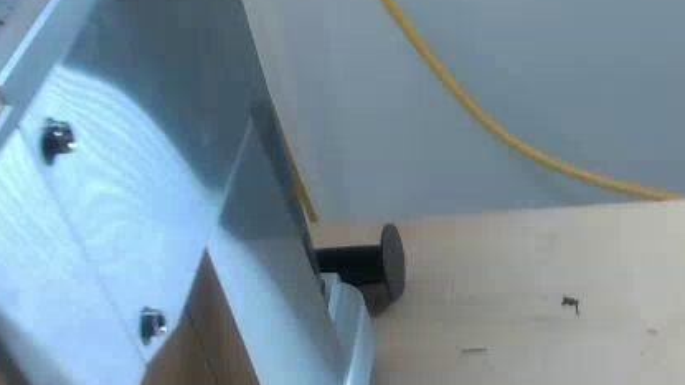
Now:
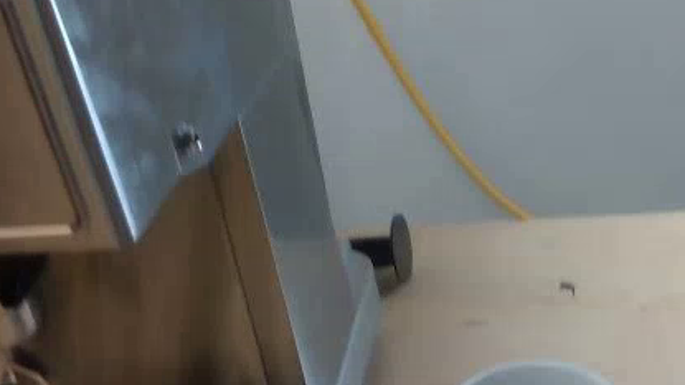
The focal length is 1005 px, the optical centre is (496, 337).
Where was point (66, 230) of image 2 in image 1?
out of view
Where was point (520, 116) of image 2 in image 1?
[515, 37]
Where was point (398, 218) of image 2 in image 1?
[389, 229]
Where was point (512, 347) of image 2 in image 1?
[515, 384]
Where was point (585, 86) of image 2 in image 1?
[584, 5]
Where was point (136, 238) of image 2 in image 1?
out of view
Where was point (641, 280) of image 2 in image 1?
[649, 295]
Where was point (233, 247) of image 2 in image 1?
[212, 371]
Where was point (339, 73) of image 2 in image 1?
out of view
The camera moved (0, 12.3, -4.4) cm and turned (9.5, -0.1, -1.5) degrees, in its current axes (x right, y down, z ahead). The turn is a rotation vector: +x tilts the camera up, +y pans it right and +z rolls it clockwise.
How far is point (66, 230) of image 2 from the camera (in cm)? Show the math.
In image 1: out of view, so can't triangulate
Depth ≈ 32.7 cm
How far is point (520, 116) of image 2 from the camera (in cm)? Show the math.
In image 1: (515, 37)
Lens distortion: small
Without the rotation = (515, 37) rotated by (-9.5, 0.1, 1.5) degrees = (522, 212)
Shift in y = 212 − 116 = 96 px
Pixels from centre = 212 − 337 = -125 px
Depth = (focal length × move down − pixels from centre × move ahead) ÷ shift = (1005 × 12.3 − (-125) × (-4.4)) ÷ 96 = (12361.5 − 550) ÷ 96 = 11811.5 ÷ 96 = 123.0 cm
